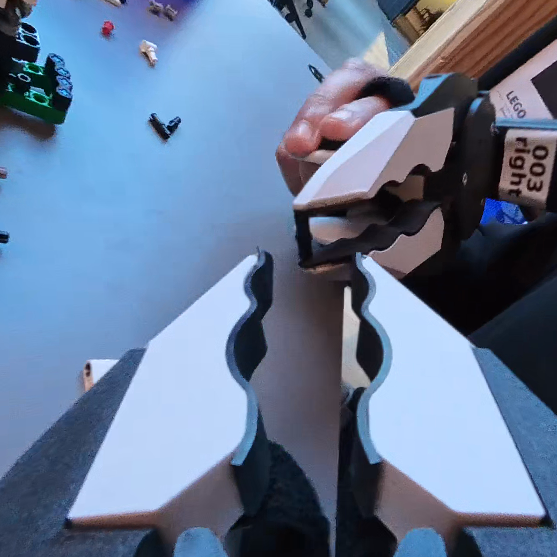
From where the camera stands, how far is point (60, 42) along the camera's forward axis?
267 millimetres

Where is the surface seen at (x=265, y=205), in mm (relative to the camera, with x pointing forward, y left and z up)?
(317, 5, 51)

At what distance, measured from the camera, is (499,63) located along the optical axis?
0.621m

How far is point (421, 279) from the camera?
1.357 feet

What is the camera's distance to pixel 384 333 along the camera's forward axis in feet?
0.319

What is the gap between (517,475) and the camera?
6.3 cm

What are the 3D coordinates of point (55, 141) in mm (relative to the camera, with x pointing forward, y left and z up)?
(221, 103, 64)

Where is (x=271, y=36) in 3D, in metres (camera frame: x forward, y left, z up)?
(0.542, 0.001, 0.287)

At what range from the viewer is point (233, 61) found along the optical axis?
0.422m

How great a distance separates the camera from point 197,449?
0.072 m

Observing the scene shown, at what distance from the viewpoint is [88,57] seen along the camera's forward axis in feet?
0.906

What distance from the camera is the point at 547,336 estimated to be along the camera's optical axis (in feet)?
0.897
